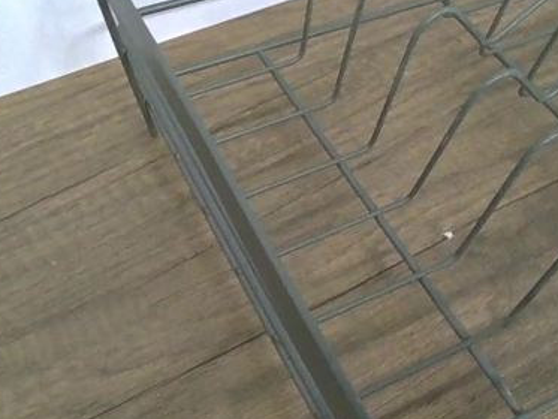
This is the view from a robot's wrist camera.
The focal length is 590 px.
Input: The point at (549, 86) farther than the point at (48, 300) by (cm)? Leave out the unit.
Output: 9.7
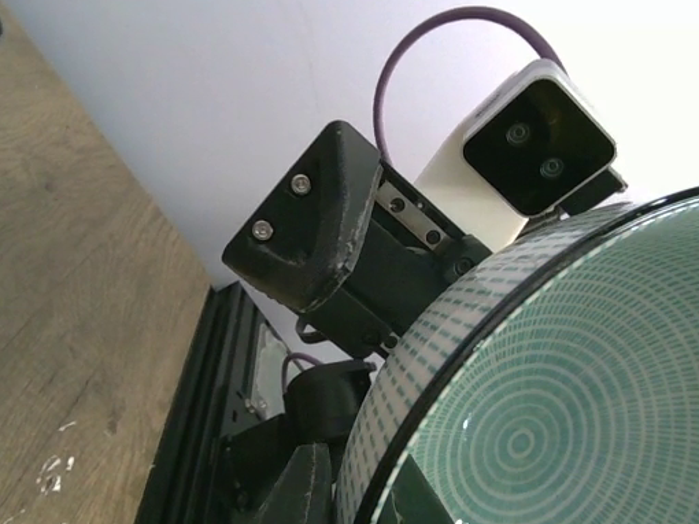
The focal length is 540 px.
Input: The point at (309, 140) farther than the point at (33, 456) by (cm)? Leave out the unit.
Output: 36.7
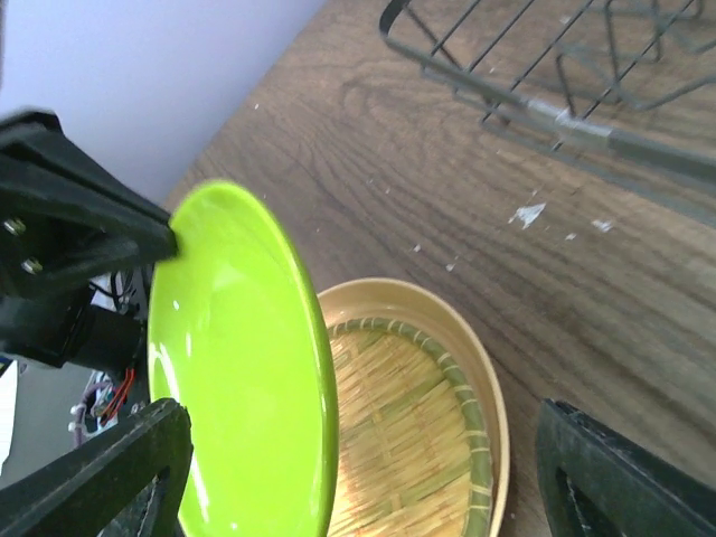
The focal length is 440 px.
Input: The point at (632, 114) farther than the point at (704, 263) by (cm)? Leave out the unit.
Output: 5.5
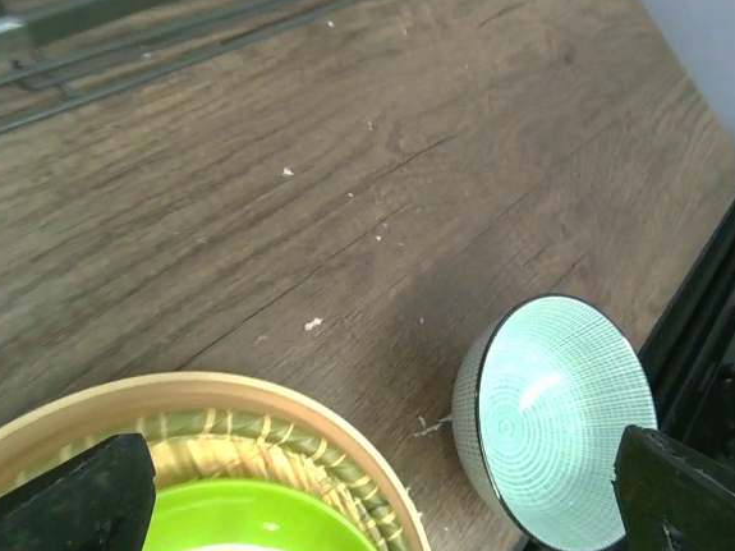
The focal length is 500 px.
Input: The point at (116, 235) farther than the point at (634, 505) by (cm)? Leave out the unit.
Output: 12.6
